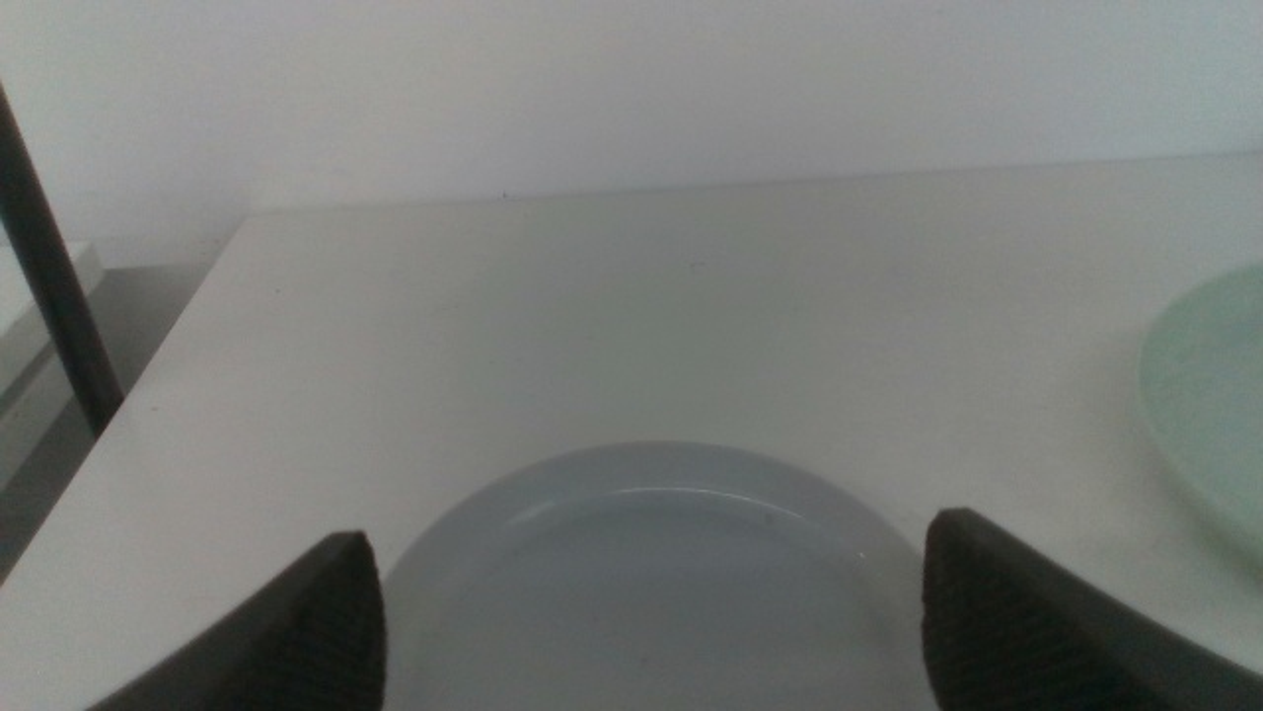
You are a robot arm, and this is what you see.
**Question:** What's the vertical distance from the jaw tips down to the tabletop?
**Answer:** 14.4 centimeters

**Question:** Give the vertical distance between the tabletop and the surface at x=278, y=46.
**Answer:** 11.2 centimeters

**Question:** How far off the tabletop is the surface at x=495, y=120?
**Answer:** 5.9 centimeters

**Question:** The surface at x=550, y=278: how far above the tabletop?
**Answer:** 0.0 centimeters

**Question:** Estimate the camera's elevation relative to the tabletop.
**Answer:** 23.1 centimeters

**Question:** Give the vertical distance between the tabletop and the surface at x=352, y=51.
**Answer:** 10.7 centimeters

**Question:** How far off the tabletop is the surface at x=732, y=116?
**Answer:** 5.3 centimeters

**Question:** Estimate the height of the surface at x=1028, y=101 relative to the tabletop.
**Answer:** 5.1 centimeters

